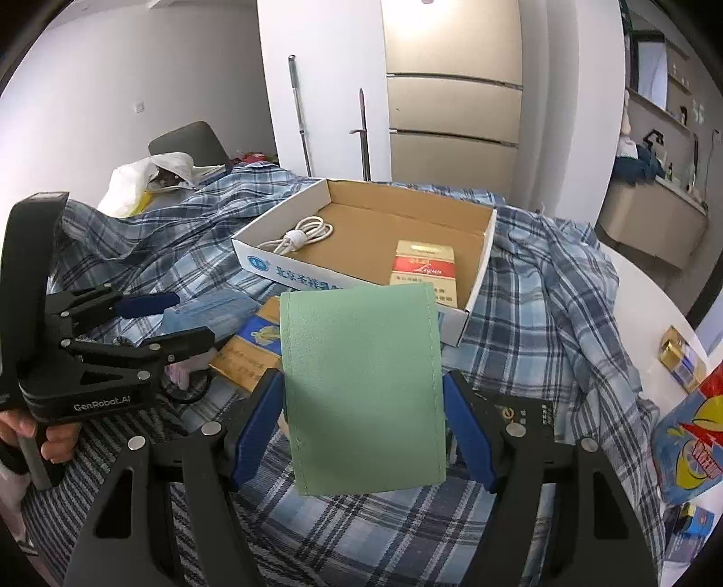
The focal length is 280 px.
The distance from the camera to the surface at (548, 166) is one thousand fifty-four millimetres.
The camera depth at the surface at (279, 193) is four hundred fifty-four millimetres.
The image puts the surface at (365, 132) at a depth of one thousand one hundred seventy-six millimetres.
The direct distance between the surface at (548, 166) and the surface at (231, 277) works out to one thousand five hundred three millimetres.
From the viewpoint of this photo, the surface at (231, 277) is two hundred eighty-five millimetres away.
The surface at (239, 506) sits one hundred twenty-four millimetres from the camera.
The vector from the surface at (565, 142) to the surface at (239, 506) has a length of one thousand four hundred forty-nine millimetres.
